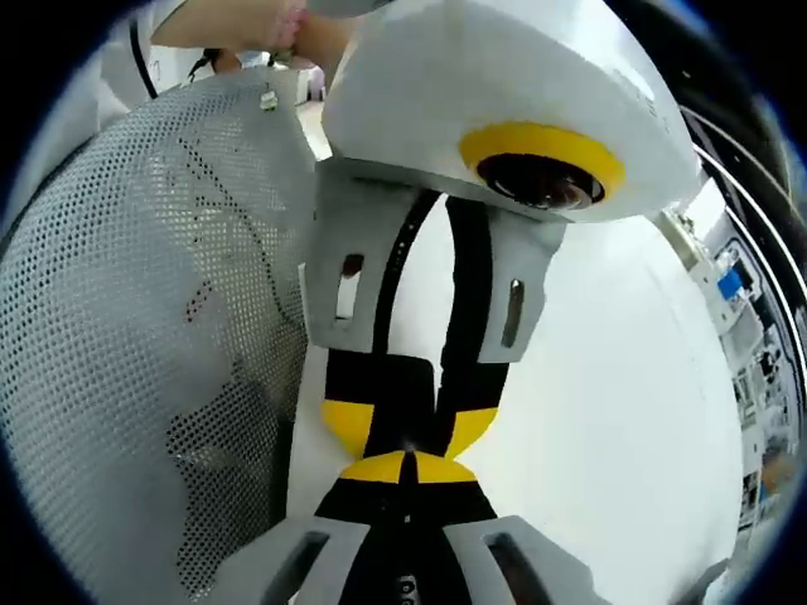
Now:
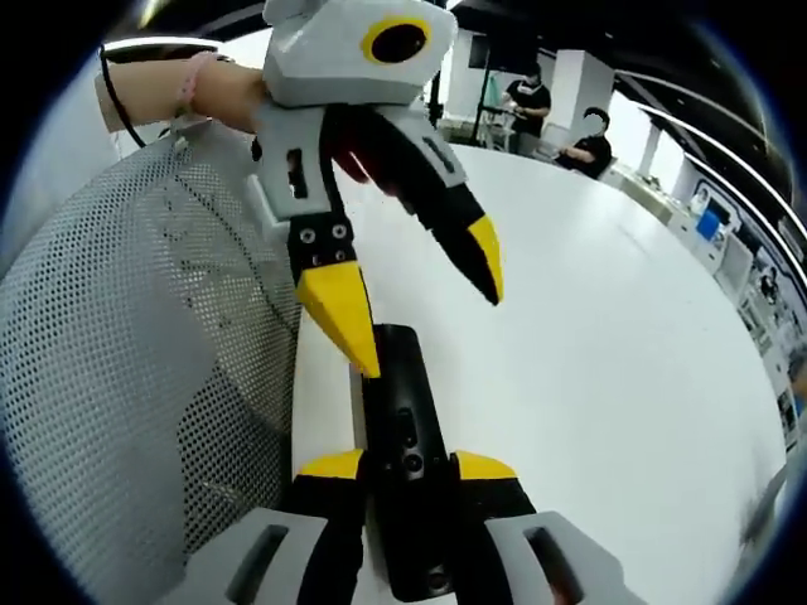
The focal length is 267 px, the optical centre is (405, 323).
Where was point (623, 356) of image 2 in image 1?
[617, 421]
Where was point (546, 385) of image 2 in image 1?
[540, 441]
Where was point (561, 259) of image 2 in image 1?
[589, 300]
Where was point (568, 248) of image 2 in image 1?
[597, 289]
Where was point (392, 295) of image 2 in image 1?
[414, 312]
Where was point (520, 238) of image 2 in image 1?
[554, 268]
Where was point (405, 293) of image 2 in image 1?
[428, 311]
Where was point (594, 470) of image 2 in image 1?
[556, 527]
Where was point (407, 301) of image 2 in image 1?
[429, 323]
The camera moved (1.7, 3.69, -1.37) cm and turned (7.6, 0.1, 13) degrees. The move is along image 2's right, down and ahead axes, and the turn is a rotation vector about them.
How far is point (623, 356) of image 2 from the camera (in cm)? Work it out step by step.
Same point in image 1: (617, 421)
Lens distortion: too large to triangulate
Estimated depth ~ 17.8 cm
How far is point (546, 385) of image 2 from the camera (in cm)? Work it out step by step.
Same point in image 1: (540, 441)
Lens distortion: too large to triangulate
Estimated depth ~ 15.8 cm
